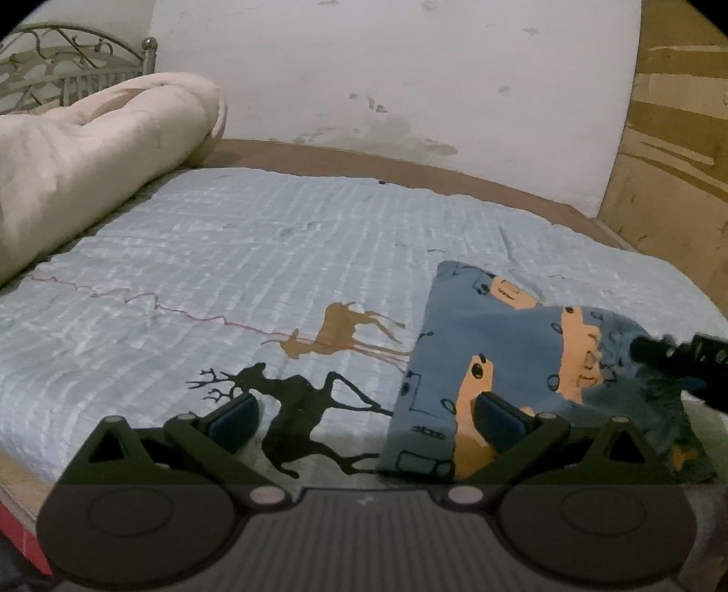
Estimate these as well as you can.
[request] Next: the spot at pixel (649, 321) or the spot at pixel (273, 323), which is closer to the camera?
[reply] The spot at pixel (273, 323).
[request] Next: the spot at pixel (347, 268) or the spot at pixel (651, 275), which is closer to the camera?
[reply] The spot at pixel (347, 268).
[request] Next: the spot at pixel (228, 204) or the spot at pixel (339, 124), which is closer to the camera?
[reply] The spot at pixel (228, 204).
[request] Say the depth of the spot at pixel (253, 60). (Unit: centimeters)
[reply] 109.4cm.
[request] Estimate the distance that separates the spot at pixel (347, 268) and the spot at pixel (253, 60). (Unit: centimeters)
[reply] 140.5cm.
